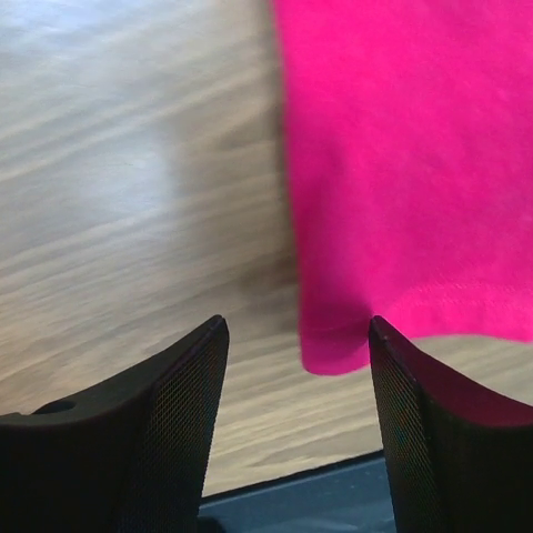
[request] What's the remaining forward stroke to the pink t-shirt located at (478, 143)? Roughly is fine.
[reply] around 4 cm
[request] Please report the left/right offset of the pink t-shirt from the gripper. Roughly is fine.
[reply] 6 cm to the right
